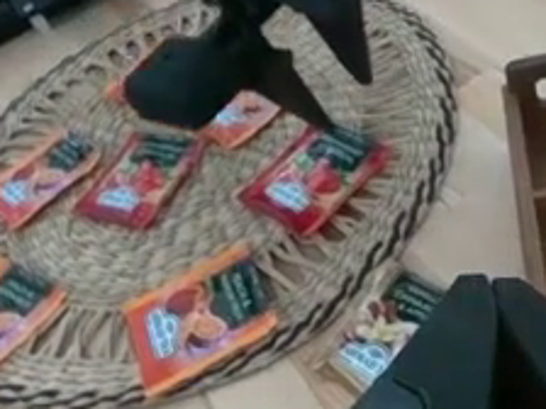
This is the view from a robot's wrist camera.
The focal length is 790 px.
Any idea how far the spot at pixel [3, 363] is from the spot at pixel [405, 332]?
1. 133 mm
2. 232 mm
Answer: 2
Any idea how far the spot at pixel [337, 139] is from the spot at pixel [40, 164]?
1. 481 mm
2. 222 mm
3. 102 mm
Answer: 2
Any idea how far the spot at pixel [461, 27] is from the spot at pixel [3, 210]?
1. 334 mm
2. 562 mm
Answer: 1
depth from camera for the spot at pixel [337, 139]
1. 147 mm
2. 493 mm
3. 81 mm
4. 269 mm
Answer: 2
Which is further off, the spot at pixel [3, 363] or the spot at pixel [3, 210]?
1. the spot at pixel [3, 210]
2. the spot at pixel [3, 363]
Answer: 1
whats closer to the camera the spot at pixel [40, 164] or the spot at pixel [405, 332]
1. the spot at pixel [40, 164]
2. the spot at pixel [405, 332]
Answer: 2
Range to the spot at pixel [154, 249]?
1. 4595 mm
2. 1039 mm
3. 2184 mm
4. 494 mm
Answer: 4
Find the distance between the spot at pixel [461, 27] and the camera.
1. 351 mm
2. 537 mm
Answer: 2
